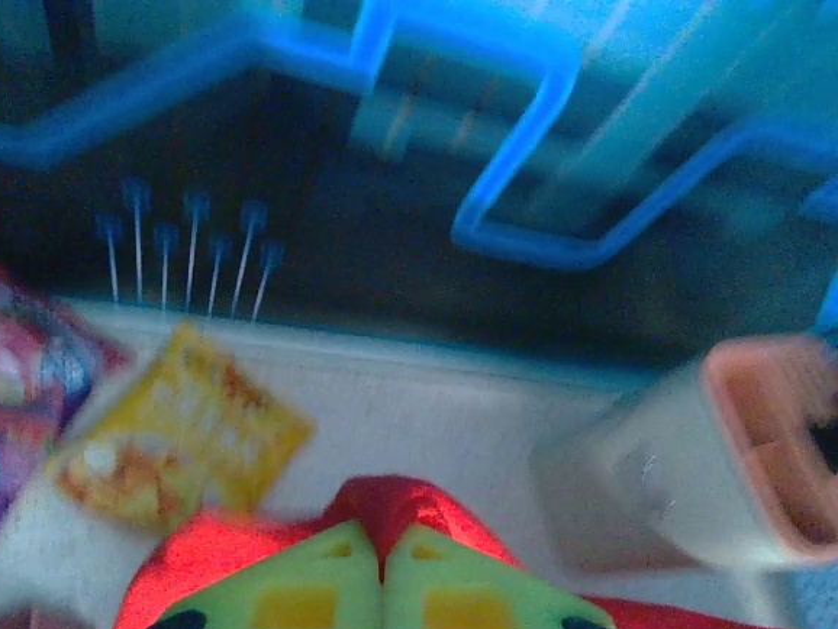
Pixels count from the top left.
- Want the yellow packet located at [195, 426] farther from the image centre? Push it from which side, right or left?
- right
- If you cut the picture in two and binned the half without the yellow packet located at [195, 426], which half, left or right, did you bin?
- right
